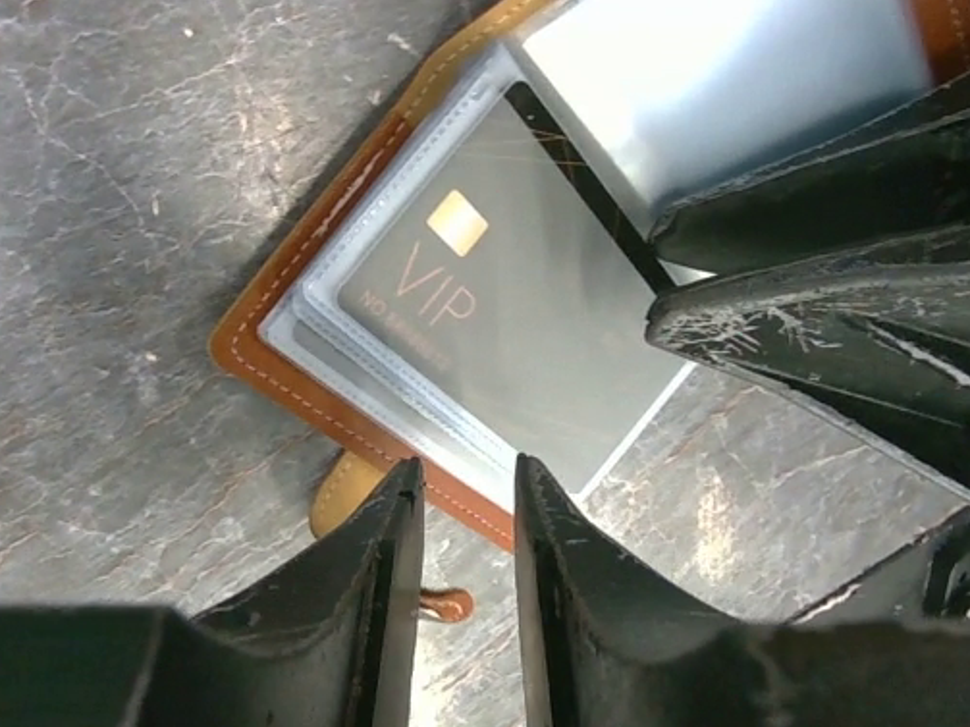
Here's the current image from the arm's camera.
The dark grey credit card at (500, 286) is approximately 5 cm in width.
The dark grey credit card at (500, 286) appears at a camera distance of 15 cm.
